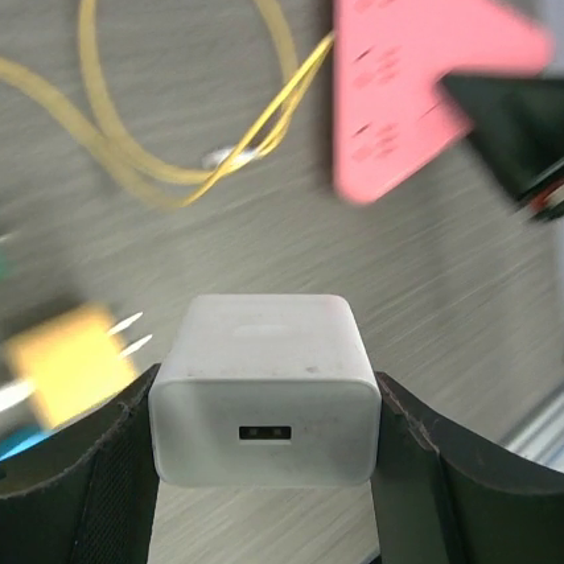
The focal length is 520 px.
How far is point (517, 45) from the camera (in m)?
0.28
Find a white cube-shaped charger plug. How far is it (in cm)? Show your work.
Location: (264, 398)
Edges: (151, 390), (378, 390)
Span in the image = 378 - 151 = 227 px
True span ≈ 5.1 cm
Depth = focal length × true span / span in the image = 520 × 5.1 / 227 = 11.7 cm
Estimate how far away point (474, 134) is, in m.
0.28
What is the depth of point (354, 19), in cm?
29.4
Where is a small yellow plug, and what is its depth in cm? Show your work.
Location: (71, 359)
Edges: (31, 384), (119, 339)
Span in the image = √((119 - 31)² + (384 - 339)²) = 99 px
True span ≈ 4.1 cm
Depth = focal length × true span / span in the image = 520 × 4.1 / 99 = 21.5 cm
